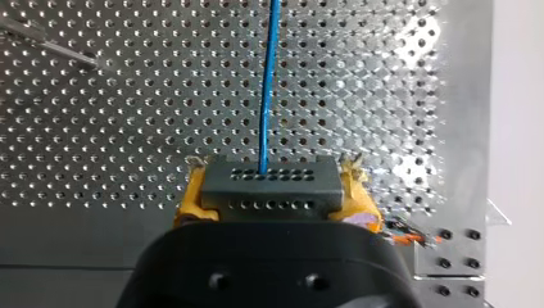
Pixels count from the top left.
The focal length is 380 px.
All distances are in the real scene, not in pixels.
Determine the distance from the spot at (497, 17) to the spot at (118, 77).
It's about 394 millimetres.

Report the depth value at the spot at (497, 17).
Looks like 392 millimetres.

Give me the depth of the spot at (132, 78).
Roughly 404 millimetres.

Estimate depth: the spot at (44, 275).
About 422 millimetres from the camera.

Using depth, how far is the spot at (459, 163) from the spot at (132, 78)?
Approximately 352 millimetres.

